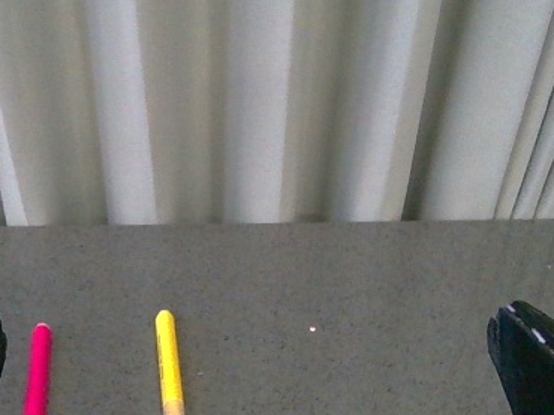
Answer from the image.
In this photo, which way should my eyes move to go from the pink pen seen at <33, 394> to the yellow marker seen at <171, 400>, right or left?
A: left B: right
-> B
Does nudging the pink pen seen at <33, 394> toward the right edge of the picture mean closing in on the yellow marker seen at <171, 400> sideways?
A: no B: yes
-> B
